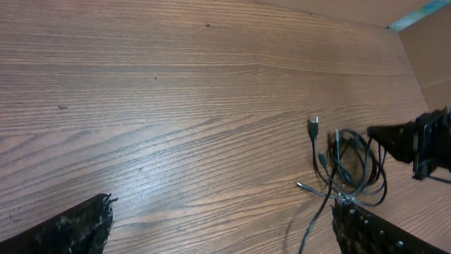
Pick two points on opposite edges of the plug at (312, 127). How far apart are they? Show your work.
True size ≈ 4.5 cm
Endpoints: (312, 119), (312, 140)
Apparent size = 140 − 119 = 21 px
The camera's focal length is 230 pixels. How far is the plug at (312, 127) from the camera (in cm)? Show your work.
Distance from the camera = focal length × true size / apparent size = 230 × 4.5 / 21 = 49.3 cm
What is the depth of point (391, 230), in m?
0.067
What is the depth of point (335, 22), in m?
0.625
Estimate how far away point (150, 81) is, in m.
0.345
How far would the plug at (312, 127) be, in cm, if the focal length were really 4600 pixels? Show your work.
Distance from the camera = focal length × true size / apparent size = 4600 × 4.5 / 21 = 985.7 cm
